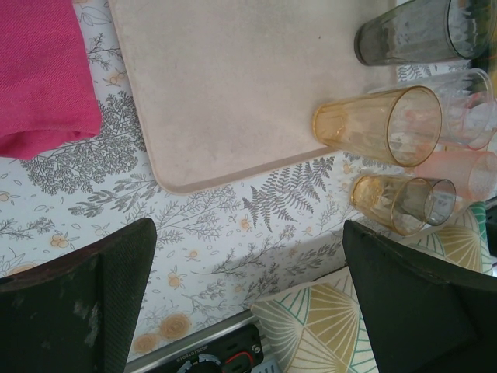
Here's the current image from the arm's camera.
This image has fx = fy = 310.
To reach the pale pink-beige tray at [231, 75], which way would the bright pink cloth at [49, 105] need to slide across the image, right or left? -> right
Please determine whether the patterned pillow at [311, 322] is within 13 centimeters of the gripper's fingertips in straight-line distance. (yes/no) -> No.
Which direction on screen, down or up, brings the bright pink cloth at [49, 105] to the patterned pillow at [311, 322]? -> down
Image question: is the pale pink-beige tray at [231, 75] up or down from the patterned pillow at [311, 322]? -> up
